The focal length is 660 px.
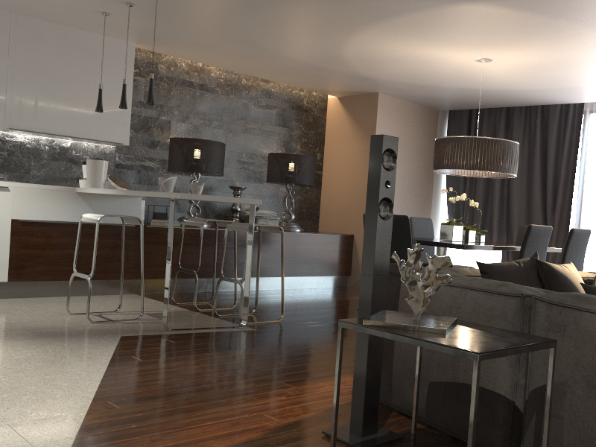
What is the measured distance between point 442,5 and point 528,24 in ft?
2.50

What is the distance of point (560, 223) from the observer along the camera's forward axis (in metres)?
8.06

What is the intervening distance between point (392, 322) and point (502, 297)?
60cm

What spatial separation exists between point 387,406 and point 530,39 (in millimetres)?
3515

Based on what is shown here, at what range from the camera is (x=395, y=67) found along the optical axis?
22.2 feet

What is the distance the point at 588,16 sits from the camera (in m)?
4.56

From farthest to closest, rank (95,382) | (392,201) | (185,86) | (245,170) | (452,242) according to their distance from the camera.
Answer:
(245,170) → (185,86) → (452,242) → (95,382) → (392,201)

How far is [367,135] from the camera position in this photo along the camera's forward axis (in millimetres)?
8323

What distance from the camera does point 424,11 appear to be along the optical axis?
16.0 feet

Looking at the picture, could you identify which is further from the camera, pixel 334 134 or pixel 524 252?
pixel 334 134

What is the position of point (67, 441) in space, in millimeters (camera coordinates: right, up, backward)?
(-860, -822, -2590)

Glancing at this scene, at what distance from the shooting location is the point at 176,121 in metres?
7.59

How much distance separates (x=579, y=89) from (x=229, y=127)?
4.06m

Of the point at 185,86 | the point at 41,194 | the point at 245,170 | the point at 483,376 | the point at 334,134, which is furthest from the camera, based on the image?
the point at 334,134

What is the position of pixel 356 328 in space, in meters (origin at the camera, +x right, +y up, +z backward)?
(0.20, -0.36, -2.22)

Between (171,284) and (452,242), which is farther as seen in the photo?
(171,284)

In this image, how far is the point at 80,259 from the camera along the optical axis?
20.7 feet

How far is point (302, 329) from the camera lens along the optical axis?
5.22 m

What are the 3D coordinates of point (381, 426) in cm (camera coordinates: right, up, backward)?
(37, -91, -289)

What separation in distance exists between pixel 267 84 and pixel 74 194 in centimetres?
304

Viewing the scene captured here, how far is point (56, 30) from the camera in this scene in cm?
641

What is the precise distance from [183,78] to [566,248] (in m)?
4.57
